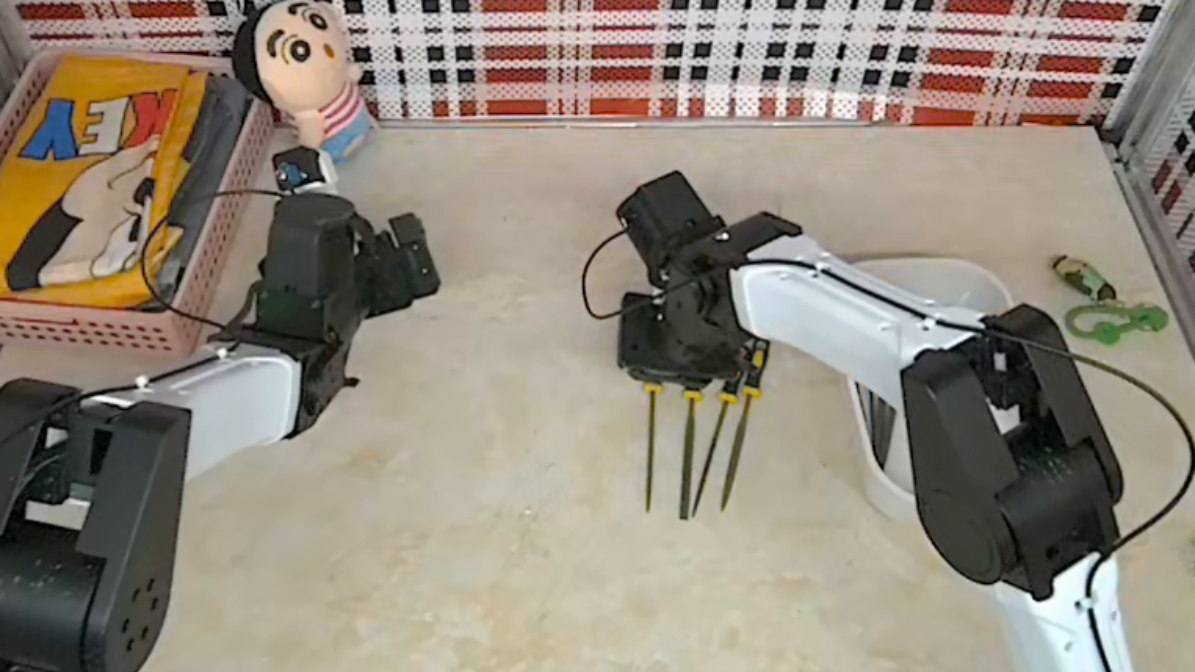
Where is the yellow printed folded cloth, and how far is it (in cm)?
(83, 199), 108.7 cm
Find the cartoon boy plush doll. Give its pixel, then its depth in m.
(293, 49), 1.106 m
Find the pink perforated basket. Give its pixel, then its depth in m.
(90, 325), 1.021 m
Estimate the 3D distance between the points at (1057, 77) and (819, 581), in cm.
64.4
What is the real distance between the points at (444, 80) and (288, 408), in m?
0.62
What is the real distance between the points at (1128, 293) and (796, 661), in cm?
50.7
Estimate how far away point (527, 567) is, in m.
0.93
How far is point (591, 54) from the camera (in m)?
1.24
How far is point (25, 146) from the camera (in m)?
1.11
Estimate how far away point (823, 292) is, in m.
0.70
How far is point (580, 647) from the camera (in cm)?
88.1
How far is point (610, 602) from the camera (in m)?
0.91
